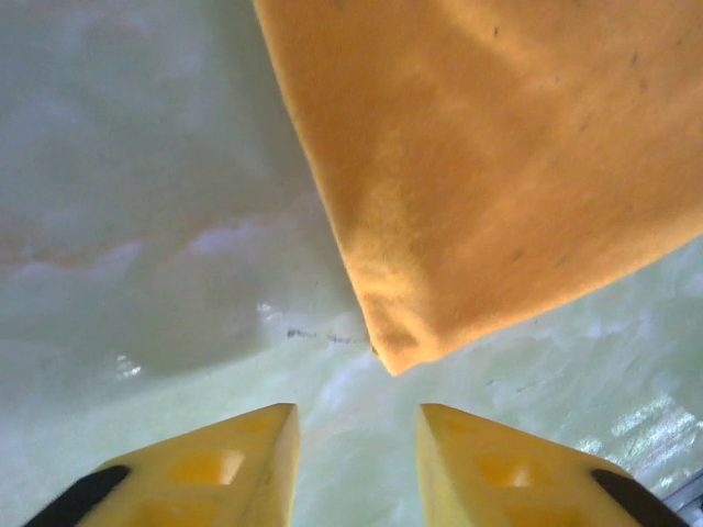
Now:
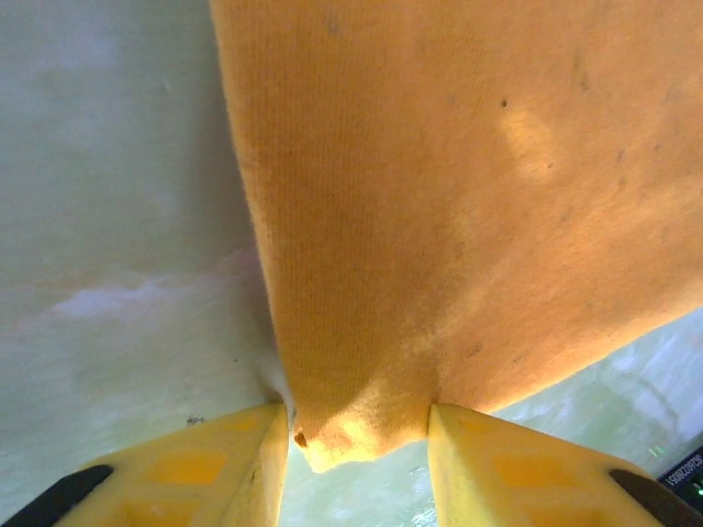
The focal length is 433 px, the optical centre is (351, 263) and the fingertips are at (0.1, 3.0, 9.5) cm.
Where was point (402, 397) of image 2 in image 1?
[452, 297]
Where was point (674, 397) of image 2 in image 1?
out of view
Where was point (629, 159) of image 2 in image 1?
[647, 60]
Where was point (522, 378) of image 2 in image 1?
[569, 279]
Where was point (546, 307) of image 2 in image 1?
[582, 212]
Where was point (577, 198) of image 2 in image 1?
[594, 105]
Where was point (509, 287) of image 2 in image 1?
[539, 195]
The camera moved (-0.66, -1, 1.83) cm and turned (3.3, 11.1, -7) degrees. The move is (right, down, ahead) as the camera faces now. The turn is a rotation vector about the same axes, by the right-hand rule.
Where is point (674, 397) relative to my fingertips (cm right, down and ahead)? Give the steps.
In image 1: out of view, so can't triangulate
Depth by eye ≈ 23.9 cm
Right of the camera ≈ 18.1 cm
Down from the camera ≈ 7.5 cm
Offset = (right, down, depth) - fingertips = (18.1, 7.5, 23.9) - (0.1, 3.0, 9.5) = (18.0, 4.5, 14.4) cm
Between the fingers? no
